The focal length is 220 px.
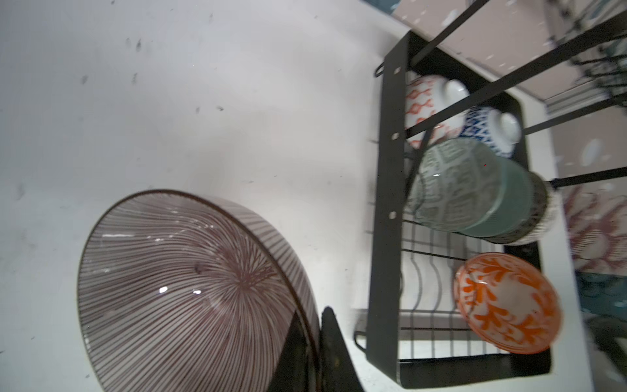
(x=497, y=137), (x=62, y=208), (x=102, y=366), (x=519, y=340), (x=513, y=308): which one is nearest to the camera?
(x=102, y=366)

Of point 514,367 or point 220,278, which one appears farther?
point 514,367

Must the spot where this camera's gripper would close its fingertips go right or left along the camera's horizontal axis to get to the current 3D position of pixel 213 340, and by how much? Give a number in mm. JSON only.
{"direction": "left", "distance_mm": 56}

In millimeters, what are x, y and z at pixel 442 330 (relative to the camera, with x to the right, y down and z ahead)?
(189, 187, 316)

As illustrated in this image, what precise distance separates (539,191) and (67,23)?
22.38 inches

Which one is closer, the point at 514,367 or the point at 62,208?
the point at 62,208

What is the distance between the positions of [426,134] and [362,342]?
0.25 m

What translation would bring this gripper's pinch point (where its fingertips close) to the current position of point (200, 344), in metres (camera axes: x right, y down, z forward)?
(-0.063, 0.030, 0.029)

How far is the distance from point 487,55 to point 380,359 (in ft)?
2.11

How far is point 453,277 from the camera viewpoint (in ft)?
1.16

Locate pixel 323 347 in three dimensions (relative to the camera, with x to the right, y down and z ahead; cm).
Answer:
(0.4, 4.8, 7.2)

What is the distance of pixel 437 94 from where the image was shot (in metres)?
0.30

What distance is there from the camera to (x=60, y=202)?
19.1 cm

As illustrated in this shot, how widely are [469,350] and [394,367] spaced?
0.20 metres

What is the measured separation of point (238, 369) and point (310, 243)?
160mm

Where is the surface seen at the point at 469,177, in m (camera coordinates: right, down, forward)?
(0.208, -0.017, 0.290)

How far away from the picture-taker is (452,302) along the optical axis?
1.122ft

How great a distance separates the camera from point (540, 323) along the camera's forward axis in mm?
279

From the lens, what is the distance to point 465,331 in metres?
0.34

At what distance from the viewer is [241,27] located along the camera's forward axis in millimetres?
288

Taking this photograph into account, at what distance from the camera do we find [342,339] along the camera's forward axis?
7.6cm

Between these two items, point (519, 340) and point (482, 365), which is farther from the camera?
point (482, 365)

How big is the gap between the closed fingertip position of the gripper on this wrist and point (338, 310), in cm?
19.8

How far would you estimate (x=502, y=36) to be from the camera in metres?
0.47

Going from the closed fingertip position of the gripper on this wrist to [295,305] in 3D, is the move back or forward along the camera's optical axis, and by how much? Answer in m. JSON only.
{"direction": "back", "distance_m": 0.022}

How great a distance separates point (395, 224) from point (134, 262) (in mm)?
237

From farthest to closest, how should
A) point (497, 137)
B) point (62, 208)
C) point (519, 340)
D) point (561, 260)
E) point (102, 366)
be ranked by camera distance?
1. point (561, 260)
2. point (497, 137)
3. point (519, 340)
4. point (62, 208)
5. point (102, 366)
